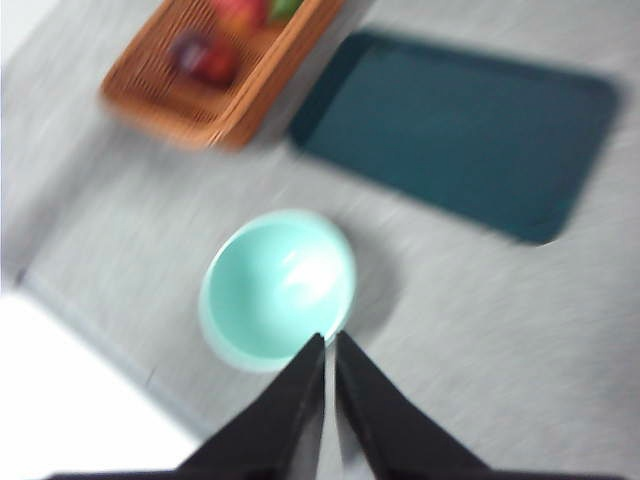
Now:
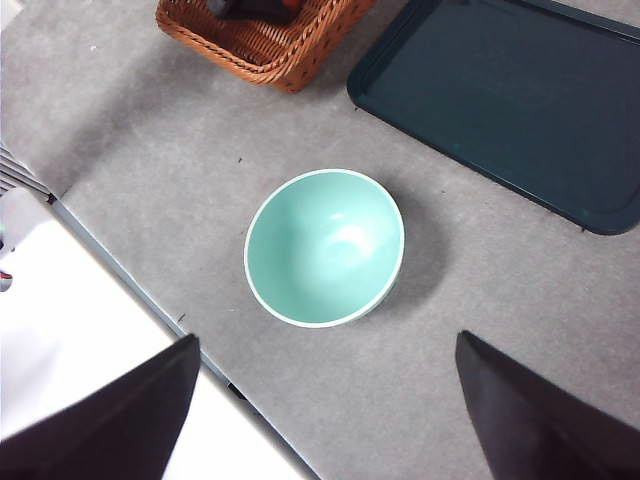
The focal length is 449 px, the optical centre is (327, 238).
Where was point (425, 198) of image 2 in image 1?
[371, 230]
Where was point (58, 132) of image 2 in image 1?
[16, 210]
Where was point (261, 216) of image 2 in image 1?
[216, 267]
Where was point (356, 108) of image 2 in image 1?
[299, 155]
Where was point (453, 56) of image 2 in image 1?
[381, 98]
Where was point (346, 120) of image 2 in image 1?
[291, 167]
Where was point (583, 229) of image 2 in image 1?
[516, 241]
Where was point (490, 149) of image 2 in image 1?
[424, 178]
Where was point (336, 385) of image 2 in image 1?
hidden
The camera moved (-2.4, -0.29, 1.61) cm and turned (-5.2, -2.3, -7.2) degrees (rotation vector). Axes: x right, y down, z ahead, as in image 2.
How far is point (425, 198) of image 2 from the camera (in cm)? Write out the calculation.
Match in image 1: (371, 230)
Lens distortion: small
With the camera's turn undone = (371, 230) rotated by (5.2, 2.3, 7.2) degrees = (393, 196)
Parallax in x = 393 - 425 = -32 px
Pixels from centre = 393 - 327 = 66 px
Depth = (focal length · move right - pixels from centre · move ahead) / parallax = (449 · (-2.4) - 66 · 1.61) / (-32) = (-1077.6 - 106.26) / (-32) = -1183.86 / (-32) = 37.0 cm
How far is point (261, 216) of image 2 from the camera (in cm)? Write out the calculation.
Match in image 1: (216, 267)
Lens distortion: small
With the camera's turn undone = (216, 267) rotated by (5.2, 2.3, 7.2) degrees = (235, 213)
Parallax in x = 235 - 261 = -26 px
Pixels from centre = 235 - 327 = -92 px
Depth = (focal length · move right - pixels from centre · move ahead) / parallax = (449 · (-2.4) - (-92) · 1.61) / (-26) = (-1077.6 - (-148.12)) / (-26) = -929.48 / (-26) = 35.7 cm
